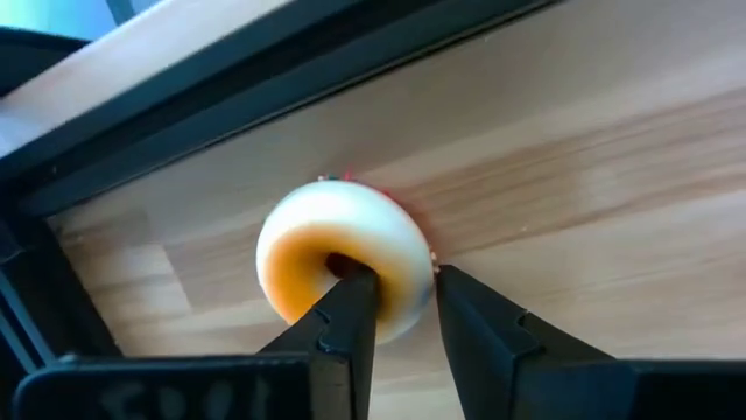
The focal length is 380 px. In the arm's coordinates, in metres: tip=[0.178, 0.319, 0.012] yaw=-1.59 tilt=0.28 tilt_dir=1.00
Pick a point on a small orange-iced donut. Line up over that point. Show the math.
Small orange-iced donut: pixel (371, 235)
Spot straight below the gripper: (411, 278)
Offset right in the picture ≈ -0.010 m
Offset up in the picture ≈ 0.013 m
Picture right, in the arm's axes = (cos(yaw), sin(yaw)) = (cos(-1.59), sin(-1.59)) = (-0.019, -1.000)
Picture up, in the arm's axes = (-sin(yaw), cos(yaw)) = (1.000, -0.019)
Move = offset right × picture right + offset up × picture up = -0.010 × (-0.019, -1.000) + 0.013 × (1.000, -0.019) = (0.013, 0.010) m
Target = tip + move = (0.178, 0.319) + (0.013, 0.010) = (0.191, 0.329) m
Length of the move = √(0.013² + 0.010²) = 0.016 m
Lined up before moving (within 0.02 m)? 0.016 < 0.02, so yes
